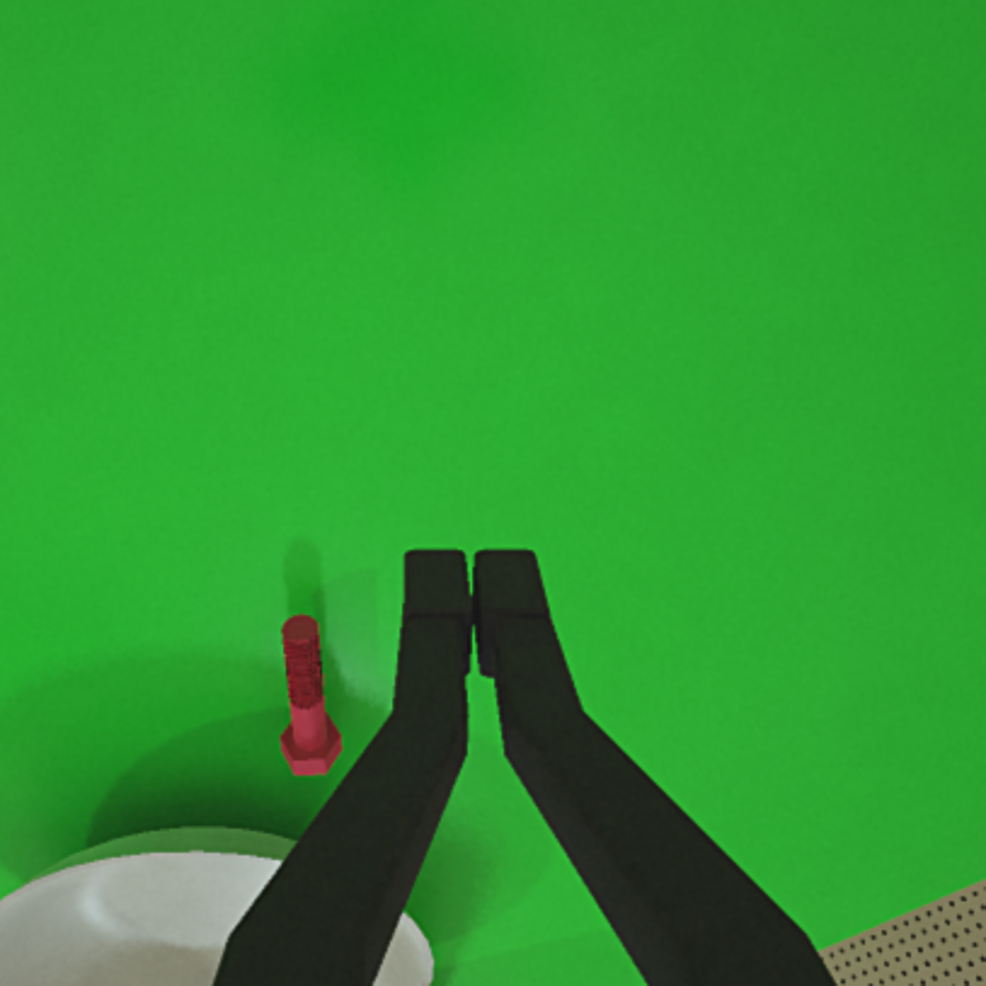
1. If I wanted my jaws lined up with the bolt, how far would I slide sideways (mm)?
41 mm to the left
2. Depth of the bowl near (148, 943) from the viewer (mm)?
372 mm
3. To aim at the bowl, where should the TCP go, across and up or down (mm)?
124 mm to the left, 302 mm down
